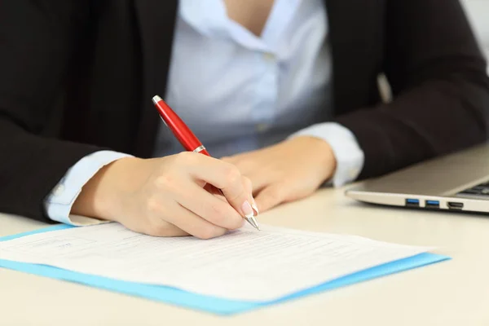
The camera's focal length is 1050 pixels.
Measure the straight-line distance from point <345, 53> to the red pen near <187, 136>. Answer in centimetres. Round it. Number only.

39

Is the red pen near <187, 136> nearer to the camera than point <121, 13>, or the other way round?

red pen near <187, 136>

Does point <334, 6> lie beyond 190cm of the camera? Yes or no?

No.

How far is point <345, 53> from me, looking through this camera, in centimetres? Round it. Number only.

116

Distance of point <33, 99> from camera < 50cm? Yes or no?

No.

